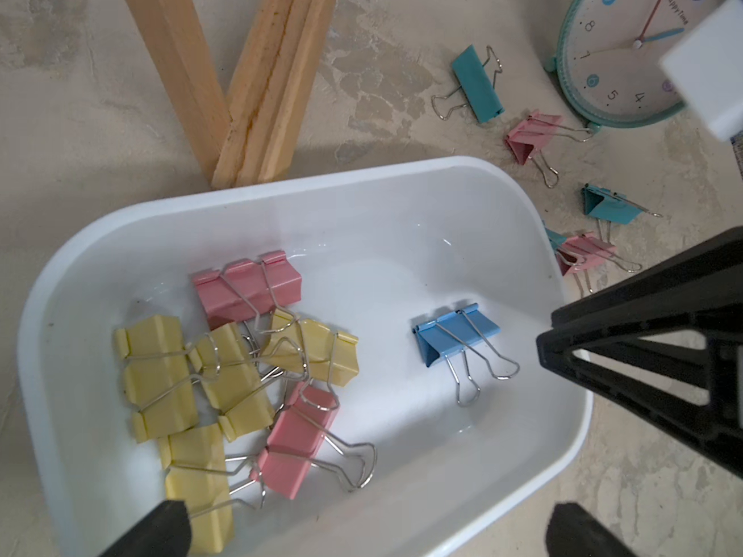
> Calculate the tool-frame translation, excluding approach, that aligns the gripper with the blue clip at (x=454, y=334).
Go 5.2 cm to the right and 3.8 cm down.
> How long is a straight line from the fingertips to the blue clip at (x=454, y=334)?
Roughly 16.1 cm.
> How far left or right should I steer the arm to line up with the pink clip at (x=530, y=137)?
About 13.1 cm to the right.
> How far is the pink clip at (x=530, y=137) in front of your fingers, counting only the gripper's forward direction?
It's 28.0 cm.
